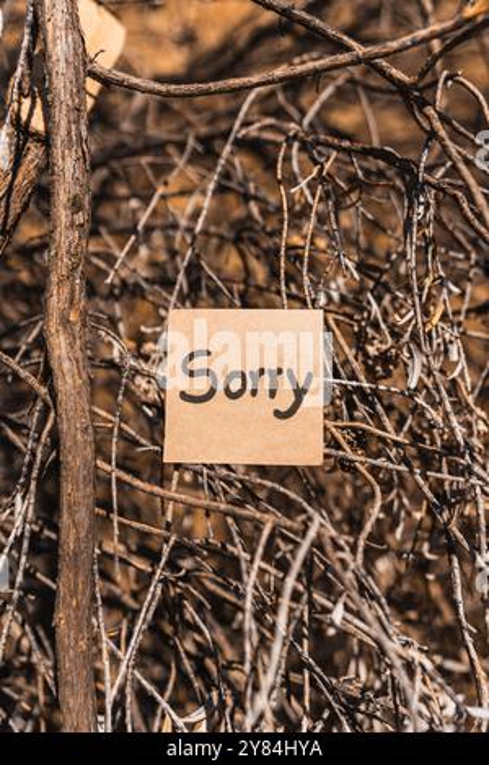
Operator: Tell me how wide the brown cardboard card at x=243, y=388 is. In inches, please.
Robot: 3.0 inches
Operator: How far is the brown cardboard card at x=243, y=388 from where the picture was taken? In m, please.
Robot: 0.704 meters
